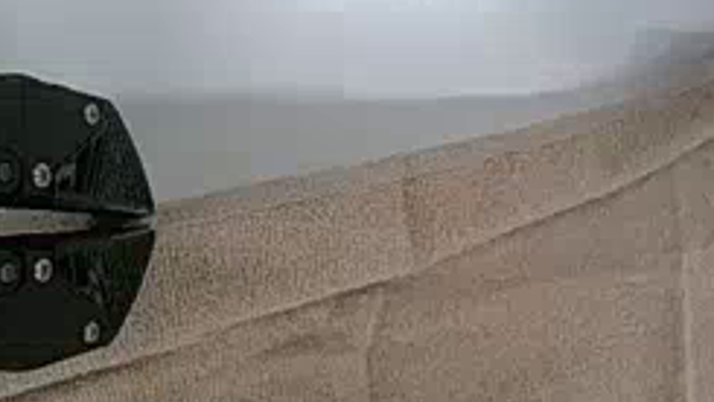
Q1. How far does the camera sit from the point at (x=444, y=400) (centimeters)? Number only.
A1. 29.5

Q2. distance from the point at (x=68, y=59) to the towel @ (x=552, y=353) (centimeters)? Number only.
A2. 25.7

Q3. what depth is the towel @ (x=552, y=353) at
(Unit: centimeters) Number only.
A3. 32.0

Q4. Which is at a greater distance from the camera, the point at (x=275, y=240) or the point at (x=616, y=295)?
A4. point at (x=616, y=295)

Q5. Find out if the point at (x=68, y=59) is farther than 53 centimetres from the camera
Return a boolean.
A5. False

